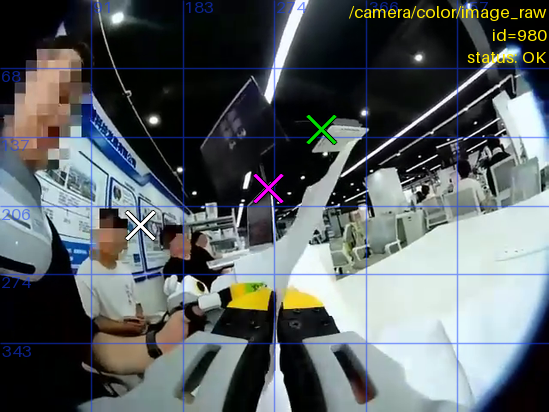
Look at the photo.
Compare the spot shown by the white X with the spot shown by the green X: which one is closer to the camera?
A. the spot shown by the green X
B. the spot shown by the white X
B
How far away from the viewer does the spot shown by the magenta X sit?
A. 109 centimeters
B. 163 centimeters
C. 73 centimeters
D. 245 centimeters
C
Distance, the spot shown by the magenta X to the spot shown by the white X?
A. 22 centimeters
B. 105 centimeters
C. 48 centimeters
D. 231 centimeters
D
